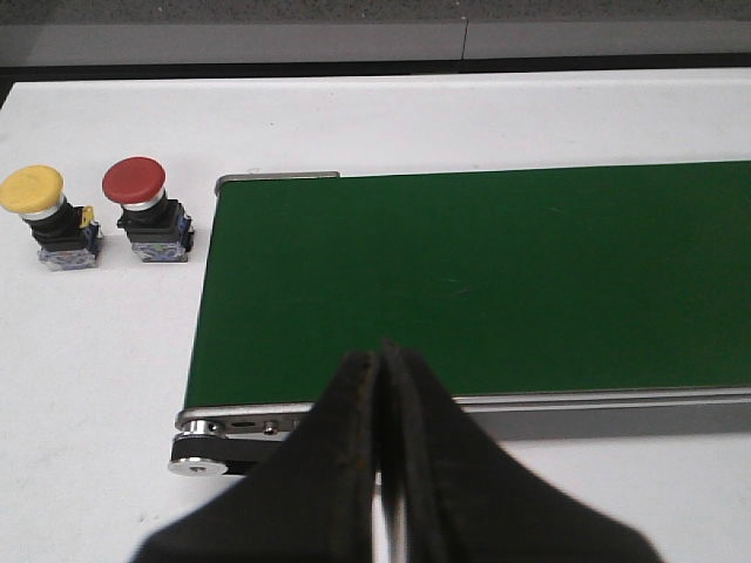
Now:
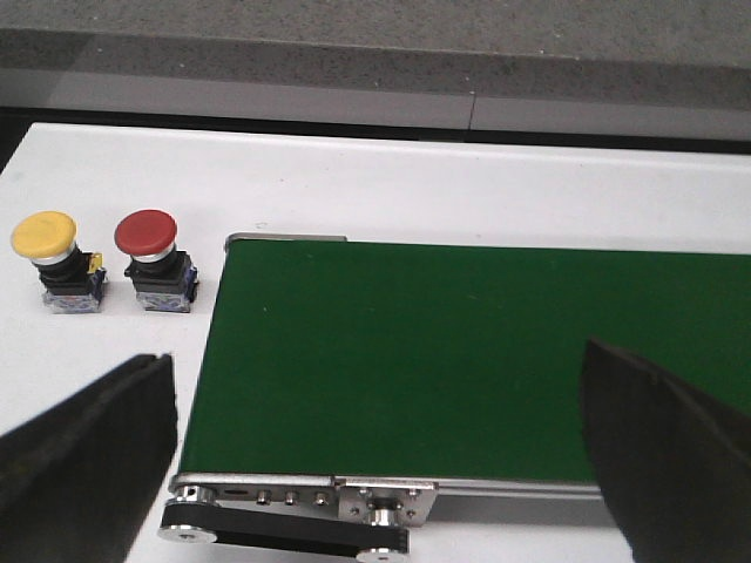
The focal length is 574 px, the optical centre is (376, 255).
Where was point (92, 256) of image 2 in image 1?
[83, 210]
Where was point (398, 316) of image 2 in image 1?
[396, 246]
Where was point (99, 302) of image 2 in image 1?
[95, 256]
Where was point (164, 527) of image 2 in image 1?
[174, 460]
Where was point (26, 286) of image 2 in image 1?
[22, 247]
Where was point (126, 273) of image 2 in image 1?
[118, 225]
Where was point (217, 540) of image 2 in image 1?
[228, 470]
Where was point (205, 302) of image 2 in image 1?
[202, 250]
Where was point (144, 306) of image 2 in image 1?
[141, 258]
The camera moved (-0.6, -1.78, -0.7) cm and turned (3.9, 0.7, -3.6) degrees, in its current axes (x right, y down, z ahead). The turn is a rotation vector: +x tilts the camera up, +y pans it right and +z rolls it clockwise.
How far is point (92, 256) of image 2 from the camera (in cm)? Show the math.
Match in image 1: (83, 210)
Lens distortion: small
Corrected for the turn = (83, 210) rotated by (-3.9, -0.7, 3.6) degrees = (78, 230)
Parallax in y = 230 - 256 = -26 px
Pixels from centre = 230 - 255 = -25 px
Depth = (focal length × move down - pixels from centre × move ahead) / parallax = (574 × (-1.78) - (-25) × (-0.7)) / (-26) = (-1021.72 - 17.5) / (-26) = -1039.22 / (-26) = 40.0 cm
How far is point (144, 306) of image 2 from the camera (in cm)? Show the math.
Match in image 1: (141, 258)
Lens distortion: small
Corrected for the turn = (141, 258) rotated by (-3.9, -0.7, 3.6) degrees = (131, 282)
Parallax in y = 282 - 306 = -24 px
Pixels from centre = 282 - 255 = 27 px
Depth = (focal length × move down - pixels from centre × move ahead) / parallax = (574 × (-1.78) - 27 × (-0.7)) / (-24) = (-1021.72 - (-18.9)) / (-24) = -1002.82 / (-24) = 41.8 cm
